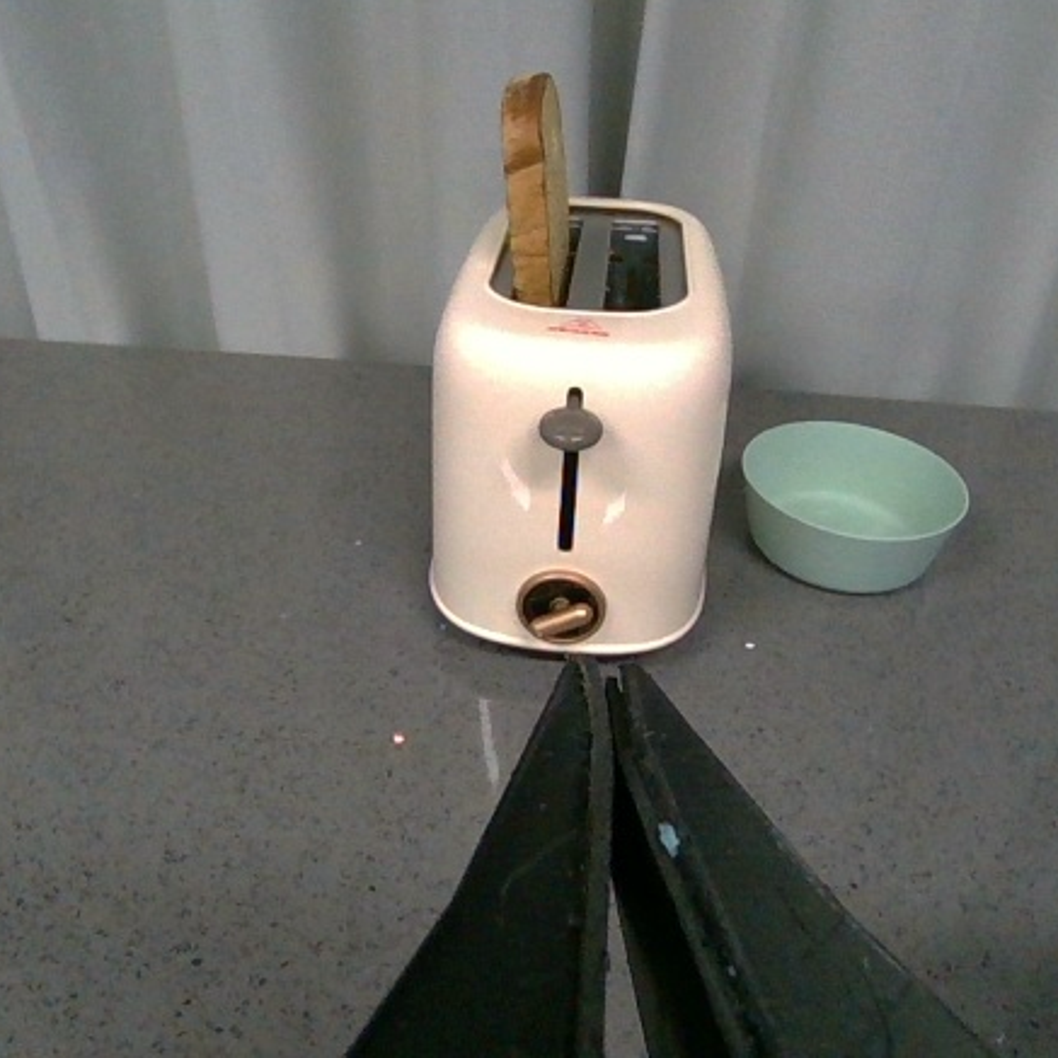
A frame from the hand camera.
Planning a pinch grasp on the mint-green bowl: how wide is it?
114 mm.
